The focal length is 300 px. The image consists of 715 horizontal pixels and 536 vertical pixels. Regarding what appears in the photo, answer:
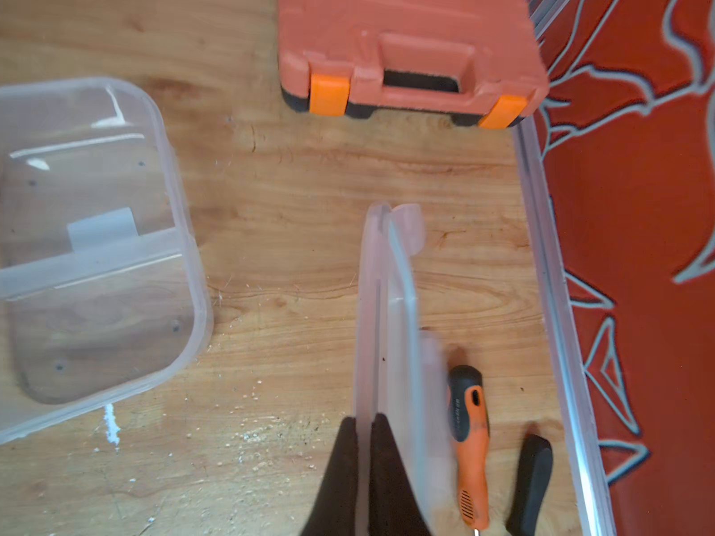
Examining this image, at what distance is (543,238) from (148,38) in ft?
1.495

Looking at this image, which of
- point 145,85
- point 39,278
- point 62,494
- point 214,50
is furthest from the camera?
point 214,50

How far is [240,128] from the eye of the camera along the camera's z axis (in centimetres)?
28.3

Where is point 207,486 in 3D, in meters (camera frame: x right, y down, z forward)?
(-0.107, 0.146, 0.221)

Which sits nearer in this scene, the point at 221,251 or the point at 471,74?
the point at 221,251

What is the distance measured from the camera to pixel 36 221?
23.5 centimetres

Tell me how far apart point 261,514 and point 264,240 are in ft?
0.639

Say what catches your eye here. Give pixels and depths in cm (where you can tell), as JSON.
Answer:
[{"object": "screwdrivers", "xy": [472, 431], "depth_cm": 23.8}, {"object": "lid", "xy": [391, 302]}]

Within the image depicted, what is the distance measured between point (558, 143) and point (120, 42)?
47.8 cm

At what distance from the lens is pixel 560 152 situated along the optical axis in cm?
36.0

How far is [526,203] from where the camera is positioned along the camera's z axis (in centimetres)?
34.8

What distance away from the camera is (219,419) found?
0.231 m

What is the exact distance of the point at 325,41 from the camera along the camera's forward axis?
0.257 m

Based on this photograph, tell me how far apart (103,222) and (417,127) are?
0.985 feet

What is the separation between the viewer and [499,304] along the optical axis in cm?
29.7

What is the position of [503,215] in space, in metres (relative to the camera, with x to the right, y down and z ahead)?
(0.159, -0.053, 0.321)

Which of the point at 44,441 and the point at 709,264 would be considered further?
the point at 709,264

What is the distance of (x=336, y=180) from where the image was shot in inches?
11.48
